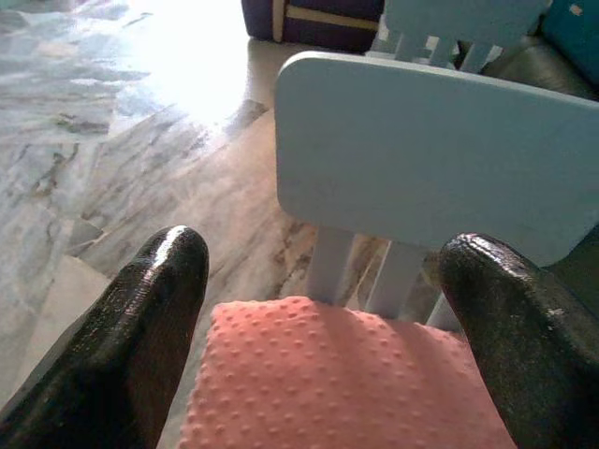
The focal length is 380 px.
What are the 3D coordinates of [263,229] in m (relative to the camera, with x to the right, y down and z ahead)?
(-0.116, 0.021, 1.066)

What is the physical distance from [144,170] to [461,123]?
1.037 metres

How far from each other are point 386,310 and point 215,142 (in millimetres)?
975

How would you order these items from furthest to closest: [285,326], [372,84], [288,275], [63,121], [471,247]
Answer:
1. [63,121]
2. [288,275]
3. [285,326]
4. [372,84]
5. [471,247]

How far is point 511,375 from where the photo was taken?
7.3cm

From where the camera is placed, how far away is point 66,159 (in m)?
1.168

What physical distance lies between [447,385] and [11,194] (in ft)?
3.921

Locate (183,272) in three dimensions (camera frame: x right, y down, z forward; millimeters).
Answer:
(-26, 11, 82)

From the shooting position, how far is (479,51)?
38.11 inches

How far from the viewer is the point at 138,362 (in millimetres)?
62

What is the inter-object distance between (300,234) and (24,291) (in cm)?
67.9

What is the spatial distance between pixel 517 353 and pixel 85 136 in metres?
1.446

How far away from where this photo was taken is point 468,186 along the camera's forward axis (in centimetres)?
40.5

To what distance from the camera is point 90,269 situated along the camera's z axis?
921mm

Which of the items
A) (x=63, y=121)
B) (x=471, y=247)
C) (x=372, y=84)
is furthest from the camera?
(x=63, y=121)

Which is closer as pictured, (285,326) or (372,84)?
(372,84)

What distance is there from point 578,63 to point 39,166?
1.477 metres

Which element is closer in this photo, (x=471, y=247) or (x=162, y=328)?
(x=162, y=328)

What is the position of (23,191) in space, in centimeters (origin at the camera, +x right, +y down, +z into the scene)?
(-79.6, -8.7, 106.2)

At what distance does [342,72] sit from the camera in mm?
359

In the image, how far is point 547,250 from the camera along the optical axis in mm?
441

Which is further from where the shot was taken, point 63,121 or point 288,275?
point 63,121

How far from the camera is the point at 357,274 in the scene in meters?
0.992
